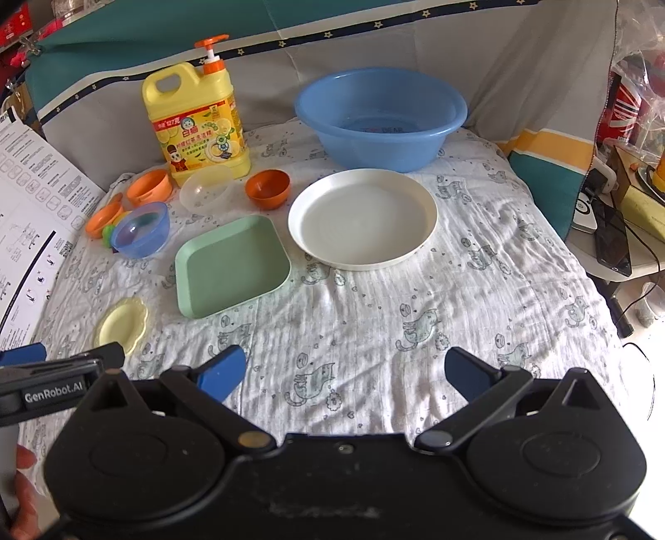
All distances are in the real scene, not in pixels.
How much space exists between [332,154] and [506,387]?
456 mm

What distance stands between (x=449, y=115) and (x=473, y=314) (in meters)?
0.334

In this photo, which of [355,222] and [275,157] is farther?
[275,157]

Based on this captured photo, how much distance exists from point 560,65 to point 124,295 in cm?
81.6

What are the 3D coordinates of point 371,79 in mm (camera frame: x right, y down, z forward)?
(51, -369, 505)

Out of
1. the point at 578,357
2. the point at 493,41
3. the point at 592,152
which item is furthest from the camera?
the point at 493,41

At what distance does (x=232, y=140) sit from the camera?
0.448 m

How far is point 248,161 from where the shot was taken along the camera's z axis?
0.501 metres

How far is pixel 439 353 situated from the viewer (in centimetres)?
27.1

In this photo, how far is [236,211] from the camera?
43.7 centimetres

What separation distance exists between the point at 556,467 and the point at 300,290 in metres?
0.310

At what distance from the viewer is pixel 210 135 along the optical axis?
1.404ft

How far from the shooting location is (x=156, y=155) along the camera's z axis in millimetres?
588

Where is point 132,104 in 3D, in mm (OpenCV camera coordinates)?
(-468, -373, 486)

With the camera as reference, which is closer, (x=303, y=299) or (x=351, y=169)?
(x=303, y=299)

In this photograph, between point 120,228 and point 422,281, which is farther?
point 120,228

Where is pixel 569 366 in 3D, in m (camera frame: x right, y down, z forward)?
(0.227, 0.094, 0.242)

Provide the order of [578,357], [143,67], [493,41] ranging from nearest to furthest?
1. [578,357]
2. [493,41]
3. [143,67]

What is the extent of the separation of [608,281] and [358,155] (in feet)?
1.526

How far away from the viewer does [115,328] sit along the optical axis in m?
0.321

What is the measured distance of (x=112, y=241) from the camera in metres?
0.364

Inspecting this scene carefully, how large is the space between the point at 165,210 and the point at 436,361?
40.7cm

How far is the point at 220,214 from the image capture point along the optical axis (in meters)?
0.438
